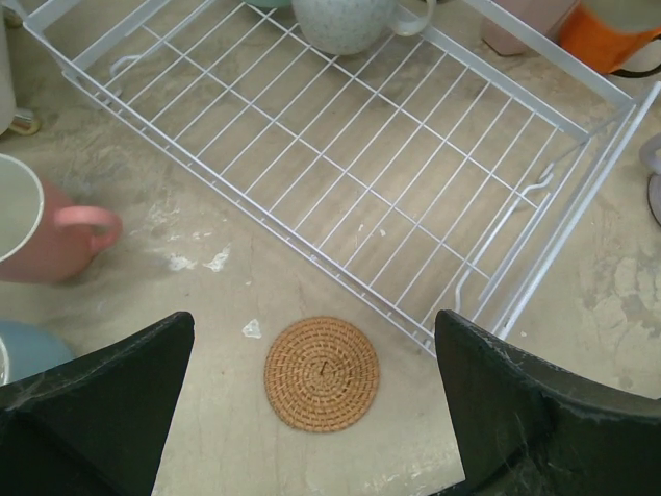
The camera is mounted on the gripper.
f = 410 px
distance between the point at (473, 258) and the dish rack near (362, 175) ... 13.6 centimetres
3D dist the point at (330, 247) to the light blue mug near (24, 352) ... 24.4 centimetres
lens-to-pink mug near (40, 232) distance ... 27.0 centimetres
